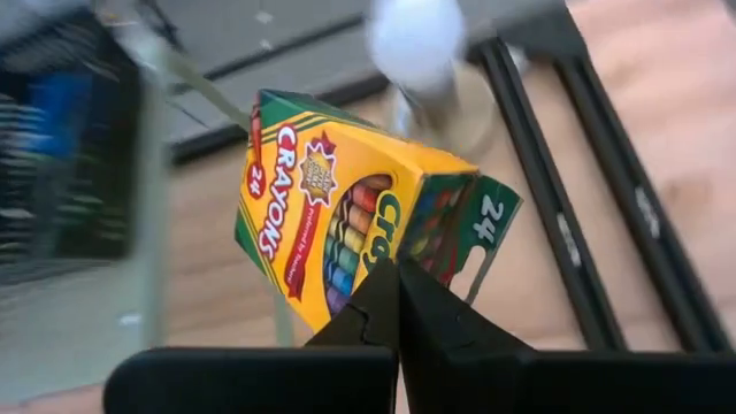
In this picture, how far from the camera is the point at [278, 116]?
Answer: approx. 13.9 centimetres
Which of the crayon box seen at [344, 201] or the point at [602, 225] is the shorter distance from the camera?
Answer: the crayon box seen at [344, 201]
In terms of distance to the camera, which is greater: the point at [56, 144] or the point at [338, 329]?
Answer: the point at [56, 144]
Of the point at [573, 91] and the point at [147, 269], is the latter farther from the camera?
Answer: no
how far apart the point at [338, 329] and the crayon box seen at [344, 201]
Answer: approx. 6.0 centimetres
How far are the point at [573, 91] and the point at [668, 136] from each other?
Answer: approx. 7.4 centimetres
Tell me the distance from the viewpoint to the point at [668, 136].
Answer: approx. 27.0 centimetres
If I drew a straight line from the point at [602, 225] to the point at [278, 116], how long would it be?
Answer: approx. 24.7 centimetres
